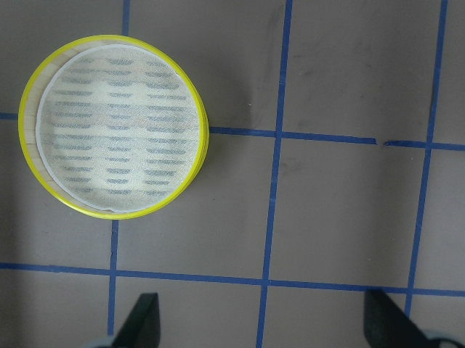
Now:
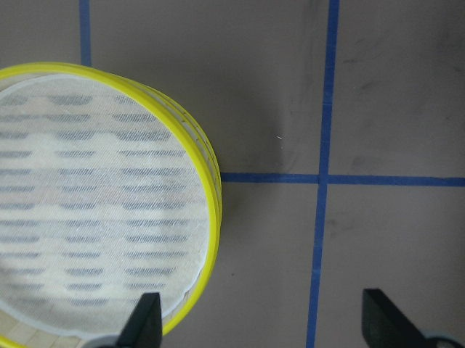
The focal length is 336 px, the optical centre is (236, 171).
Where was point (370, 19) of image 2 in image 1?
[310, 30]
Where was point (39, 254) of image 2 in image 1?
[90, 157]
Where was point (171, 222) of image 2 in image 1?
[175, 140]
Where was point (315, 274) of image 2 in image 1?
[272, 202]
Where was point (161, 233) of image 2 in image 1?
[169, 147]
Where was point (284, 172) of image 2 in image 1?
[252, 128]
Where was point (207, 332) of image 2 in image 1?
[193, 243]
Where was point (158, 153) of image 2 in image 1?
[170, 97]
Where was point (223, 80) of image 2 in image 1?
[214, 64]
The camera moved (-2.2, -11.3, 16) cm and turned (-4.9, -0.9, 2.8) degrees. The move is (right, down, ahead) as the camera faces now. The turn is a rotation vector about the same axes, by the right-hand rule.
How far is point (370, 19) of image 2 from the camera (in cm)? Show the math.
In image 1: (310, 30)
Lens distortion: small
Without the rotation = (310, 30) rotated by (4.9, 0.9, -2.8) degrees = (311, -10)
Parallax in x = 311 - 370 = -59 px
Pixels from centre = 311 - 236 = 75 px
Depth = (focal length * move right - pixels from centre * move ahead) / parallax = (336 * (-2.2) - 75 * 16) / (-59) = (-739.2 - 1200) / (-59) = -1939.2 / (-59) = 32.9 cm
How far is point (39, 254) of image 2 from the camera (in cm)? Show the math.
In image 1: (90, 157)
Lens distortion: small
Without the rotation = (90, 157) rotated by (4.9, 0.9, -2.8) degrees = (94, 135)
Parallax in y = 135 - 254 = -119 px
Pixels from centre = 135 - 171 = -36 px
Depth = (focal length * move down - pixels from centre * move ahead) / parallax = (336 * (-11.3) - (-36) * 16) / (-119) = (-3796.8 - (-576)) / (-119) = -3220.8 / (-119) = 27.1 cm
